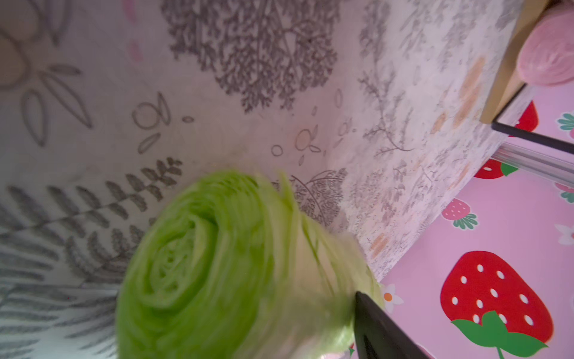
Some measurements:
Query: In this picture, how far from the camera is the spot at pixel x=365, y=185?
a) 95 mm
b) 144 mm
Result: b) 144 mm
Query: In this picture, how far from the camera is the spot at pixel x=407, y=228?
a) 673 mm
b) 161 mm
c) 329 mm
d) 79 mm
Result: c) 329 mm
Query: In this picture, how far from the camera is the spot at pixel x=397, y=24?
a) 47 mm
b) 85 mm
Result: b) 85 mm
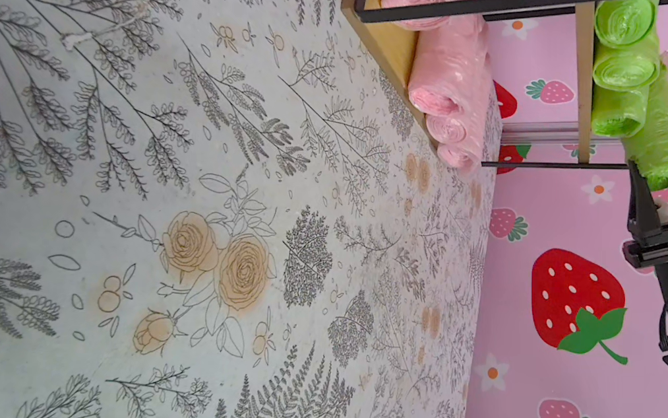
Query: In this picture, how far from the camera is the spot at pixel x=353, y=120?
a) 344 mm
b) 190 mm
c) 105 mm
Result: a) 344 mm
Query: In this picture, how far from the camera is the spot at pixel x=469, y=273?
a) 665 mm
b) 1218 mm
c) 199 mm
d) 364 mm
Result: a) 665 mm
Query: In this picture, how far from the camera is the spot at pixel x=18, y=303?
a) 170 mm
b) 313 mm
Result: a) 170 mm
